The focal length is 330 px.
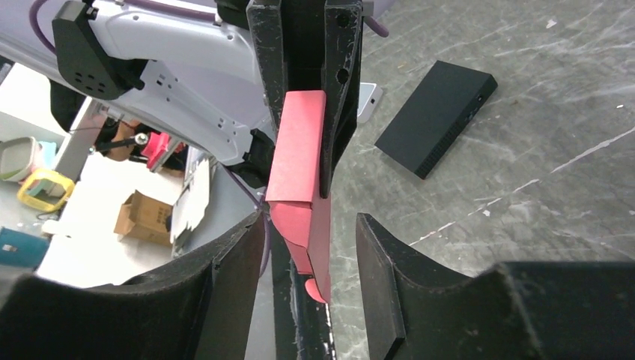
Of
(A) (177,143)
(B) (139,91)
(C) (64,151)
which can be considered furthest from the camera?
(A) (177,143)

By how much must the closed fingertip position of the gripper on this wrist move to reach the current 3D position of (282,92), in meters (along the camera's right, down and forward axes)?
(-0.021, -0.075, 0.065)

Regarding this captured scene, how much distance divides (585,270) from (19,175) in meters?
3.572

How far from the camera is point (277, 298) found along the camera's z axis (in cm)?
55.8

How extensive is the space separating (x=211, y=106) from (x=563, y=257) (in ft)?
1.574

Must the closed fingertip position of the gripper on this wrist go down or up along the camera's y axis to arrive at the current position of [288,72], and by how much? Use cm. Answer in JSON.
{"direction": "up", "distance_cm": 8.9}

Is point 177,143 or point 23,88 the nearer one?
point 177,143

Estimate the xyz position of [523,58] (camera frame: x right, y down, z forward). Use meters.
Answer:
(0.260, -0.155, 0.417)

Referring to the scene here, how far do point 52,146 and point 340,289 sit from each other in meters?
3.474

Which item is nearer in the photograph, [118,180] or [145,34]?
[145,34]

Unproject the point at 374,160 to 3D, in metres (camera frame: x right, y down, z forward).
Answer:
(0.084, -0.029, 0.534)

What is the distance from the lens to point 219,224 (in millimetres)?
833

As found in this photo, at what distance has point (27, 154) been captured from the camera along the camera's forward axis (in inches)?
105.41

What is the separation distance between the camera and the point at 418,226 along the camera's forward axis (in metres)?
0.428

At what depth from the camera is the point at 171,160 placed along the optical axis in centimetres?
151.3

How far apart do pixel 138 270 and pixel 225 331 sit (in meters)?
2.997

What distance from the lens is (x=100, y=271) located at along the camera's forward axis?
2442mm

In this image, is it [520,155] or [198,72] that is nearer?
[520,155]

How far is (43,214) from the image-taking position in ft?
8.600

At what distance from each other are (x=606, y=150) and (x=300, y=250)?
1.088 feet

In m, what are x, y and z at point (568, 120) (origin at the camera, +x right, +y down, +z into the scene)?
(0.267, -0.063, 0.350)

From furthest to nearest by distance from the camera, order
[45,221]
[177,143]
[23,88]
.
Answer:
[23,88], [45,221], [177,143]

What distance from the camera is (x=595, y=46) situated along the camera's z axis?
36.0 centimetres

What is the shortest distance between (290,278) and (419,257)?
0.496m

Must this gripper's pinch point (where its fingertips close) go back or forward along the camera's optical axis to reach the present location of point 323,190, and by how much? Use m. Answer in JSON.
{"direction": "forward", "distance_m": 0.068}

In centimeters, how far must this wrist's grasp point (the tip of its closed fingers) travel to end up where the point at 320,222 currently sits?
4.8

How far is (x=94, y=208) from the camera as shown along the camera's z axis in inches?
105.88
